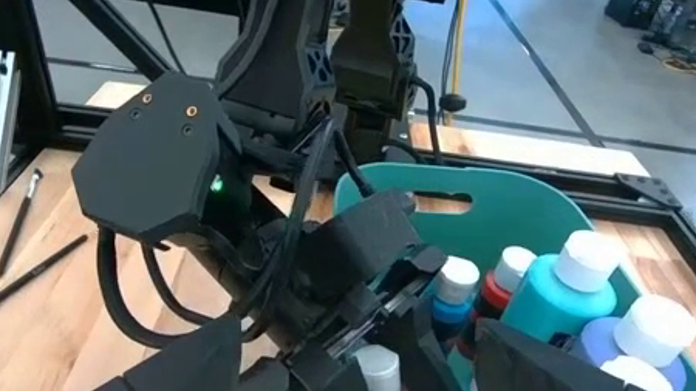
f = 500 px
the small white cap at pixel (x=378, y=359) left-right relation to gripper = right
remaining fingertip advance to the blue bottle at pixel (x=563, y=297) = 0.149 m
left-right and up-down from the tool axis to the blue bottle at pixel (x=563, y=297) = right: 0.123 m, then down: 0.063 m
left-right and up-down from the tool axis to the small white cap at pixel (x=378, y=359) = right: 0.022 m, then down: 0.092 m
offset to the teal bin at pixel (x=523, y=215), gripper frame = right: 0.160 m, then down: 0.062 m, then forward: 0.303 m
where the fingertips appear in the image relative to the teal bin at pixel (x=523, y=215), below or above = below
